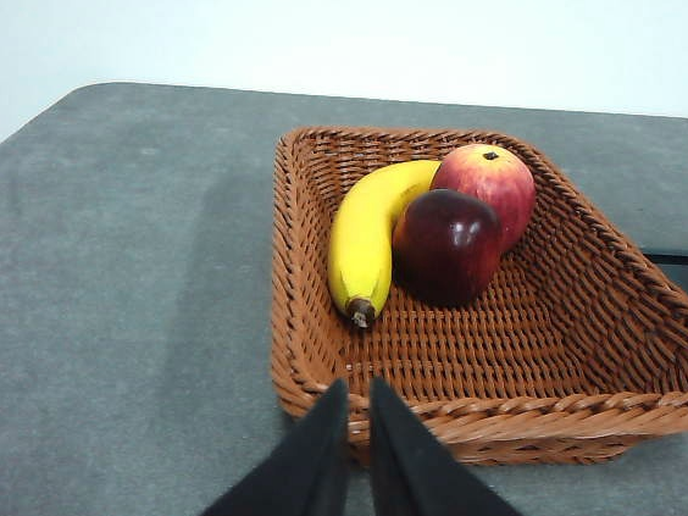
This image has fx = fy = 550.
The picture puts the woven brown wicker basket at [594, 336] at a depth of 0.293 m.
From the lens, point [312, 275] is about 0.285 m away.
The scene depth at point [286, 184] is 0.341 m.
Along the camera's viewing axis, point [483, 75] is 0.712 m out.
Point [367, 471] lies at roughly 0.244 m from the camera.
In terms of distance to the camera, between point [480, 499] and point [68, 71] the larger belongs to point [68, 71].
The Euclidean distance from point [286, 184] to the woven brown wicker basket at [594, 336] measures 0.196 m.
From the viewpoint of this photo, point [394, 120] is 0.657 m away.
